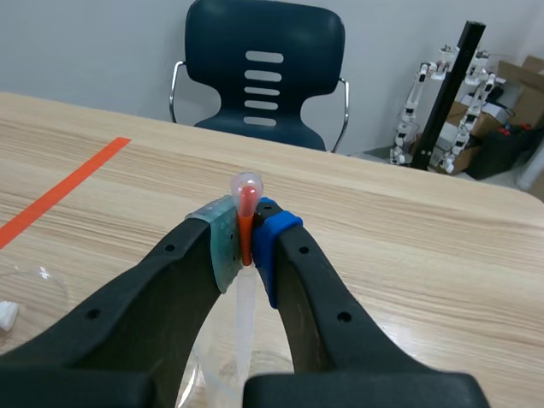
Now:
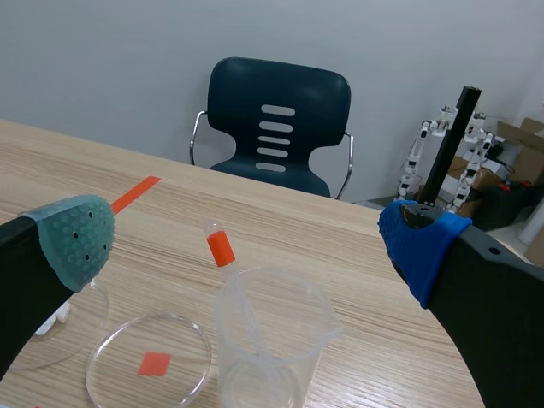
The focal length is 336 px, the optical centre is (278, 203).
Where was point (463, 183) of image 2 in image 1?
[462, 129]
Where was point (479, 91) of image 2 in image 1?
[483, 27]
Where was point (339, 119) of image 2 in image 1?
[332, 63]
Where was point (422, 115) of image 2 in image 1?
[420, 58]
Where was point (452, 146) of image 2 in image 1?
[452, 90]
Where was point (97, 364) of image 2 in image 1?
hidden
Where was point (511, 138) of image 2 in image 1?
[512, 78]
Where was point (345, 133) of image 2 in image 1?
[340, 80]
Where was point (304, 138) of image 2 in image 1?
[294, 88]
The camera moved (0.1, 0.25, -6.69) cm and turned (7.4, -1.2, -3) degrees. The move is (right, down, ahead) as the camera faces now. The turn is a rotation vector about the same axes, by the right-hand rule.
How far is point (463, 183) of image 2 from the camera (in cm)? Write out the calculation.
Match in image 1: (462, 129)
Lens distortion: small
Without the rotation = (462, 129) rotated by (-7.4, 1.2, 3) degrees = (470, 183)
Shift in x = 470 - 463 = 7 px, too small to triangulate
Estimated depth ≈ 165.2 cm
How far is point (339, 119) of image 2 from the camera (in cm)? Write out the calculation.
Match in image 1: (332, 63)
Lens distortion: small
Without the rotation = (332, 63) rotated by (-7.4, 1.2, 3) degrees = (343, 114)
Shift in y = 114 - 119 = -5 px, too small to triangulate
Estimated depth ≈ 104.2 cm
